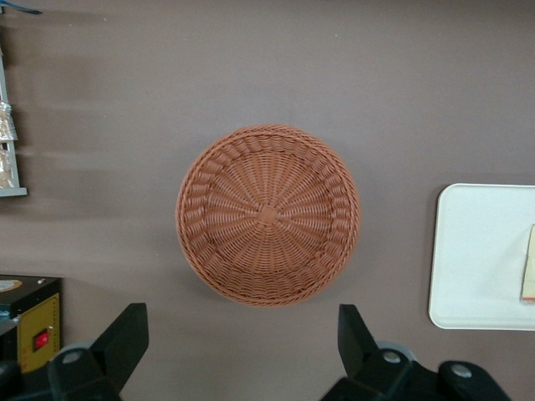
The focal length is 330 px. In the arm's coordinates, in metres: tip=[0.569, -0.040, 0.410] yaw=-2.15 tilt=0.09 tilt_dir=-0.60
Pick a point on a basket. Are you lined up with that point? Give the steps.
Basket: at (268, 214)
Where the gripper would land: (261, 218)
Offset right in the image ≈ 0.013 m
Offset up in the image ≈ 0.008 m
Image right, in the arm's axes = (cos(yaw), sin(yaw)) = (cos(-2.15), sin(-2.15)) = (-0.547, -0.837)
Image up, in the arm's axes = (-sin(yaw), cos(yaw)) = (0.837, -0.547)
Move = offset right * image right + offset up * image up = 0.013 * (-0.547, -0.837) + 0.008 * (0.837, -0.547) = (0.000, -0.015) m
Goal = tip + move = (0.569, -0.040) + (0.000, -0.015) = (0.569, -0.055) m
Distance to move = sqrt(0.000^2 + (-0.015)^2) = 0.015 m
Lined up (within 0.02 m)? 0.015 < 0.02, so yes
